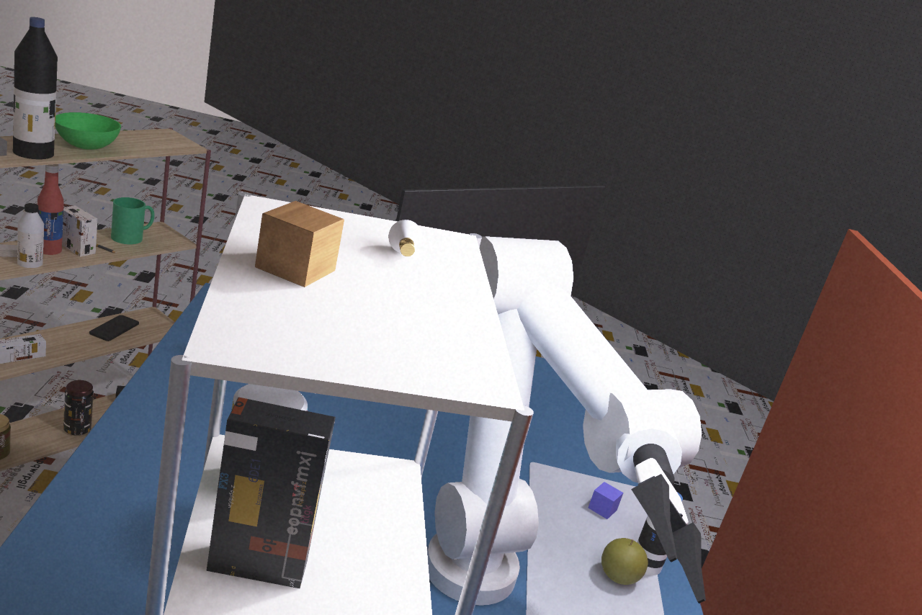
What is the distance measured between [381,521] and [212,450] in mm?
206

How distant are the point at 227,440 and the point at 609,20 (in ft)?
11.717

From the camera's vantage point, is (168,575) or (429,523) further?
(429,523)

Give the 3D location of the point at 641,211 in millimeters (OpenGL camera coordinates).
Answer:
(805, 429, -4035)

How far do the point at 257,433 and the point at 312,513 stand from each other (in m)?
0.092

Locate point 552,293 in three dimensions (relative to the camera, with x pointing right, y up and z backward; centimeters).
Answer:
(12.1, 1.9, -120.3)

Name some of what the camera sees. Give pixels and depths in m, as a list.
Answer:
- box [269, 492]: 0.792 m

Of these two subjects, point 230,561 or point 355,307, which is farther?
point 230,561

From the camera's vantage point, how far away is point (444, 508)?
4.279 ft

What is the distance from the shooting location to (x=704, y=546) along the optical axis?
2.777 metres

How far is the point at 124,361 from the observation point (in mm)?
2974

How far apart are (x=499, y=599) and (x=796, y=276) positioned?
2727mm

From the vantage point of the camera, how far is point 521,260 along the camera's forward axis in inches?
46.90

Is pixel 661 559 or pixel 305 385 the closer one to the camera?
pixel 305 385

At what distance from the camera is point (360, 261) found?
0.816m

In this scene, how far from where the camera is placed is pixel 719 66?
3682 millimetres

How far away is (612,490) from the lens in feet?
5.139

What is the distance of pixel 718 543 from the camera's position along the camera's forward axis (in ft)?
7.306
